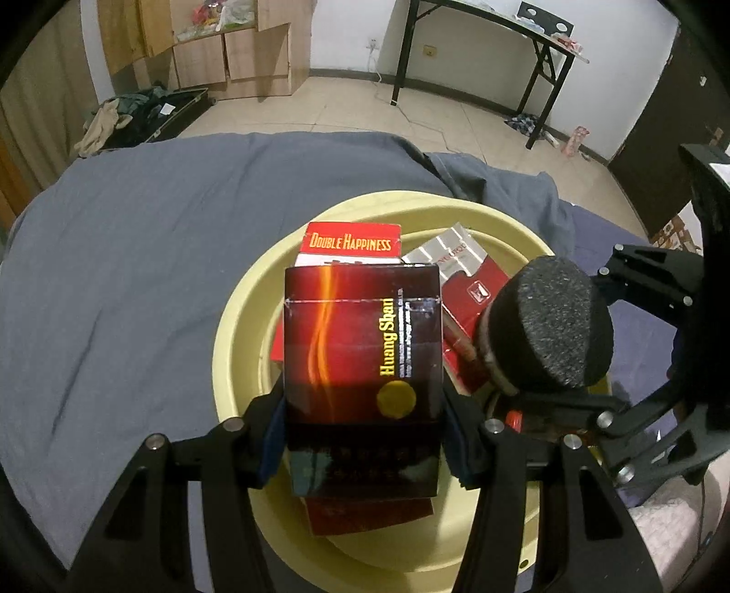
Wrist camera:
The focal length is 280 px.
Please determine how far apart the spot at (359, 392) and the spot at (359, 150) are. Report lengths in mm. 237
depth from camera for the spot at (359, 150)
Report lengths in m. 0.249
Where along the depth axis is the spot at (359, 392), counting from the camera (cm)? 9.2
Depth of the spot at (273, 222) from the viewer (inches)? 8.0
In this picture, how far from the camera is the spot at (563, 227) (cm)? 21.7
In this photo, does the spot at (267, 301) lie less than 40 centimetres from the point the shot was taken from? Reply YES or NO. YES
